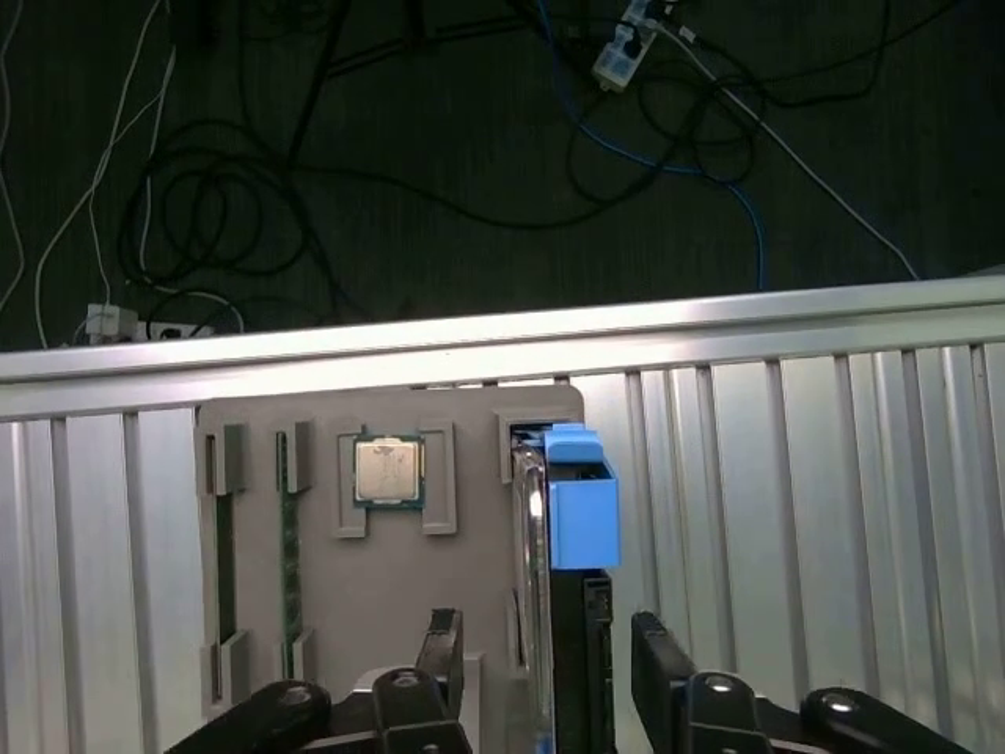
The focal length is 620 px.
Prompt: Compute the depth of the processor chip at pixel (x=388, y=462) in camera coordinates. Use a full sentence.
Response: Seen from the camera, the processor chip at pixel (x=388, y=462) lies at a depth of 12.6 in.

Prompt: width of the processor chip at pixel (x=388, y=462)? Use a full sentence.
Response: The span of the processor chip at pixel (x=388, y=462) from edge to edge is 1.4 in.

